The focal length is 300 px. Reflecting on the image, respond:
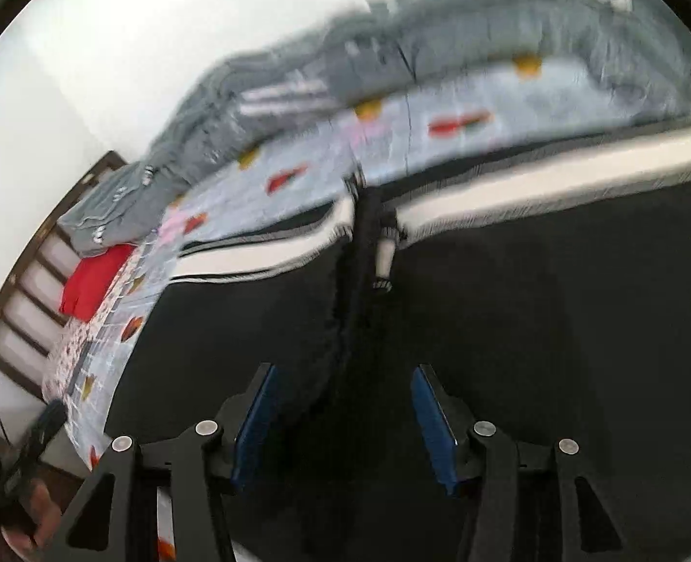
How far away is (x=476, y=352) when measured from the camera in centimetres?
12.3

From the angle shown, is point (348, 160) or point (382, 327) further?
point (348, 160)

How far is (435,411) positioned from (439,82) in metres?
0.411

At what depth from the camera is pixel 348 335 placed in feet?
0.501

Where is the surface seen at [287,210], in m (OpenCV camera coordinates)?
(-0.065, -0.080, 0.328)

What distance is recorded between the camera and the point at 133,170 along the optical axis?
80.6 centimetres

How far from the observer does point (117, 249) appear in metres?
0.731

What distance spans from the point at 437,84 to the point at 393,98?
0.066 meters

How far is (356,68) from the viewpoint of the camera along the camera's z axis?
12.97 inches

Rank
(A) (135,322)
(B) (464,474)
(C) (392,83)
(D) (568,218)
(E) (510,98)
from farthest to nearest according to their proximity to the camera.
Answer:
(A) (135,322) → (C) (392,83) → (E) (510,98) → (D) (568,218) → (B) (464,474)

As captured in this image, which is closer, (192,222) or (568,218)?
(568,218)

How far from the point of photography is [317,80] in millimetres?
355

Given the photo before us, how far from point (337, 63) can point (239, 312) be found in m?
0.351

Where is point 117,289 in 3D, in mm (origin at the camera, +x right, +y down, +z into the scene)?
(-570, 13, 595)

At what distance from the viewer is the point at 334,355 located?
14.9cm

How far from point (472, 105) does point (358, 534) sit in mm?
398

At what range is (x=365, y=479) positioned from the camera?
4.23 inches

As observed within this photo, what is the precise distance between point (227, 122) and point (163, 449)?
0.540 meters

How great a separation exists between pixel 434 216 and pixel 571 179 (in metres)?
0.106

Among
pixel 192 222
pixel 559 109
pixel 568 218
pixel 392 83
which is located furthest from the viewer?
pixel 192 222

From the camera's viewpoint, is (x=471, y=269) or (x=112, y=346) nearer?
(x=471, y=269)

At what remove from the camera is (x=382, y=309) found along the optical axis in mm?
160

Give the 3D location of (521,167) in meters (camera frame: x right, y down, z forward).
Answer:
(0.131, -0.086, 0.186)
